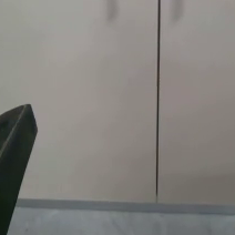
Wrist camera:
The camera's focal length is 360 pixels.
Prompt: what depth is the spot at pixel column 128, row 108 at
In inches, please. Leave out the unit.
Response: 20.3

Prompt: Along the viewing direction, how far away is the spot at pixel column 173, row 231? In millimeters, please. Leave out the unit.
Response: 728

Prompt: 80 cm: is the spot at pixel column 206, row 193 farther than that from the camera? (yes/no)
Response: No.

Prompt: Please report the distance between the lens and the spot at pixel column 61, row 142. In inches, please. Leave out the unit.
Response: 22.5

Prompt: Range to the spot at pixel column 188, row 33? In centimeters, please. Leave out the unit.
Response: 43.2

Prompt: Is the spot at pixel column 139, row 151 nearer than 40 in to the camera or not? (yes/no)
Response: Yes.

